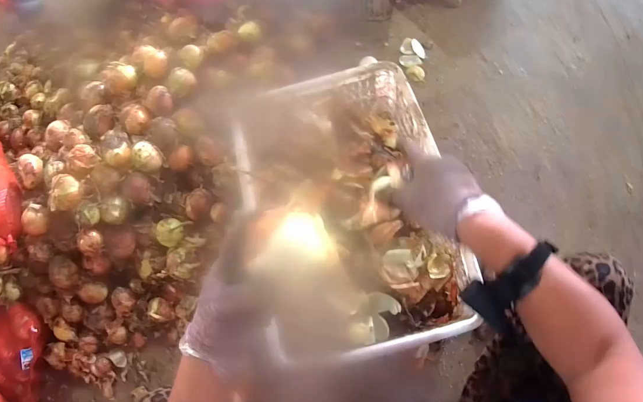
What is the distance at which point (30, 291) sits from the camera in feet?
2.445

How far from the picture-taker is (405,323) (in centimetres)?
62.6

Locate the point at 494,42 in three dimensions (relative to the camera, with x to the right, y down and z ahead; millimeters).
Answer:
(576, -508, 999)

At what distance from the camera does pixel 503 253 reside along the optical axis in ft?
1.035

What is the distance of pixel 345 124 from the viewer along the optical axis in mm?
714

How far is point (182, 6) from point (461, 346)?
132.8 centimetres

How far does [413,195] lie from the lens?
390 mm

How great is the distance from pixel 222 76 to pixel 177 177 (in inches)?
11.48

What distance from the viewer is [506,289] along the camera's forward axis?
316 mm

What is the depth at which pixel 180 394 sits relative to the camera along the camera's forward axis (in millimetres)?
302

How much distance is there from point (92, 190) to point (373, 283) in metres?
0.651

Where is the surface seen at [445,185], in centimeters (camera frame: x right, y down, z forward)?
(13.3, -1.6, 37.1)

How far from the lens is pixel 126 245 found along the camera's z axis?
788mm

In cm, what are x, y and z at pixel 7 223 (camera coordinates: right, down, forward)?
(-77.0, 6.4, 63.9)

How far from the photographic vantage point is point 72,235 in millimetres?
727
